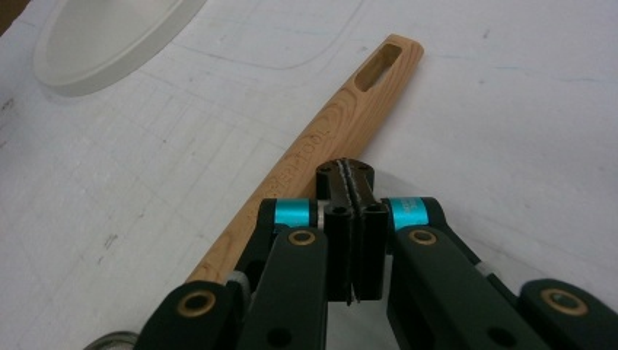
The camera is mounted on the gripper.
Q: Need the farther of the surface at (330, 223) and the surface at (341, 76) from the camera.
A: the surface at (341, 76)
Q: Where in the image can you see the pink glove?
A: The camera can't see the pink glove from here.
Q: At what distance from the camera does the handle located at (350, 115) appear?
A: 10.5 cm
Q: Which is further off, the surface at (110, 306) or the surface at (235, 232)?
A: the surface at (110, 306)
